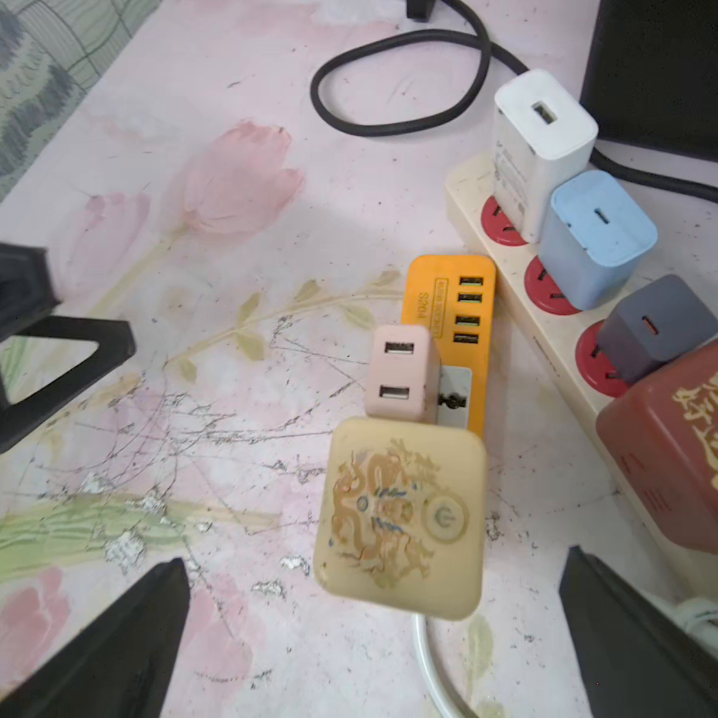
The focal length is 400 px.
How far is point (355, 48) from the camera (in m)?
0.335
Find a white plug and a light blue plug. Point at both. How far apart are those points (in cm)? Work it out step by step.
White plug: at (545, 128), depth ≈ 16.9 cm
Light blue plug: at (601, 233), depth ≈ 16.6 cm
Difference in the image plane ≈ 4.7 cm
Depth difference = 16.9 − 16.6 = 0.3 cm
Straight-line distance = √(difference in the image plane² + depth difference²) = √(4.7² + 0.3²) = 4.7 cm
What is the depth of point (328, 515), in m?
0.141
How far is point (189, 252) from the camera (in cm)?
32.0
